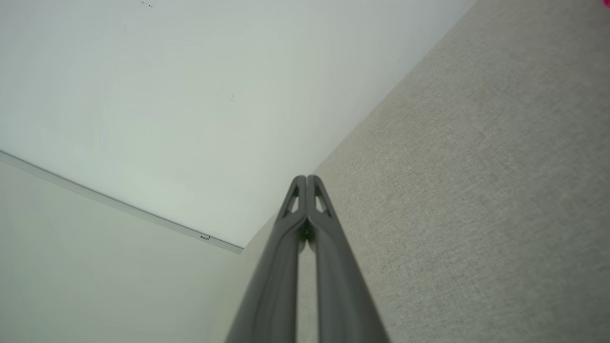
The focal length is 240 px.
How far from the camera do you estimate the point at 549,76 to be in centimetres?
17.2

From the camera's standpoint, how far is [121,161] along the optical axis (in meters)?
0.774

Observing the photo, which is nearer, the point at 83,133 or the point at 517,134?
the point at 517,134

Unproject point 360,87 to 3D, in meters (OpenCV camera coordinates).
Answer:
(0.138, -0.200, 0.568)

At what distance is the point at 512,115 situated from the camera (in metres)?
0.185

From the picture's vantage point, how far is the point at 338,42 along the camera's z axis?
0.515 metres

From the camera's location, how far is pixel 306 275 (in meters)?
0.332

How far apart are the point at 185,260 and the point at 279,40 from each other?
88.8 cm

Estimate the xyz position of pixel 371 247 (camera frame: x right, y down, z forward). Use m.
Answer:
(0.072, 0.084, 0.249)

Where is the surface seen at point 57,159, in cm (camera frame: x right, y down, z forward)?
(-87.1, -3.5, 78.7)

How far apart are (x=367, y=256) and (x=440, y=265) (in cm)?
8.1

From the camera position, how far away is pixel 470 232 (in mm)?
172

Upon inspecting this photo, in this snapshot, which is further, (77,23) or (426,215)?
(77,23)

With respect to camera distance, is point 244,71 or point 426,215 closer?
point 426,215

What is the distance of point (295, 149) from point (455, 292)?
56.6 centimetres

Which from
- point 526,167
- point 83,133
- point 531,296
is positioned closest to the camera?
point 531,296

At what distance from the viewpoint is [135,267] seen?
83.8cm

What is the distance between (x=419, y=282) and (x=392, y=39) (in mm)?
498

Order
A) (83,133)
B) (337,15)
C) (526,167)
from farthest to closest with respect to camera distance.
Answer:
(83,133), (337,15), (526,167)

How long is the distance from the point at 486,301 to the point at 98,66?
86.7 centimetres

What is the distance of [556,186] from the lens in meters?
0.140

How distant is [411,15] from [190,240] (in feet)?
3.561

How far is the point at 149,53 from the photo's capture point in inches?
22.07
